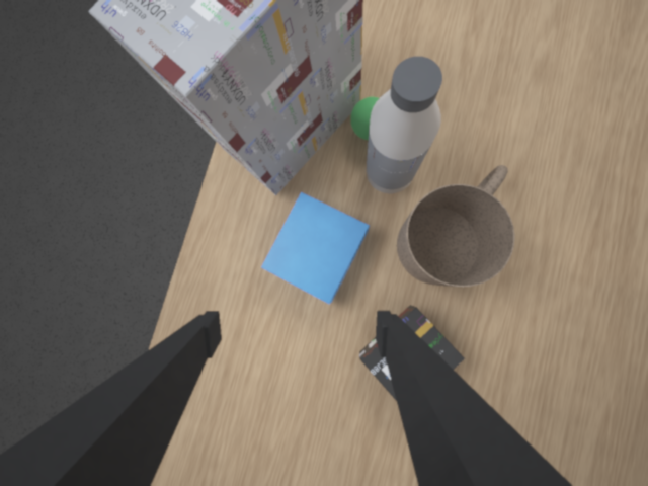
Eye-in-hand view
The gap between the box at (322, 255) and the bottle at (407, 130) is 0.044 metres.
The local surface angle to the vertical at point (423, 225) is 90 deg.
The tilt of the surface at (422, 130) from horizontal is 67 deg.
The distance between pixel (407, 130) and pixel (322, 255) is 0.141 metres.
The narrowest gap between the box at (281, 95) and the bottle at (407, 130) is 0.051 metres.
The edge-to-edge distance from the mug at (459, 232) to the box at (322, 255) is 0.031 metres.
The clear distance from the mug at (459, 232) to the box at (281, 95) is 0.126 metres.
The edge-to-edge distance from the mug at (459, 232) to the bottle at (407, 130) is 0.027 metres.
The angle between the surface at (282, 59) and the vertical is 0 deg.
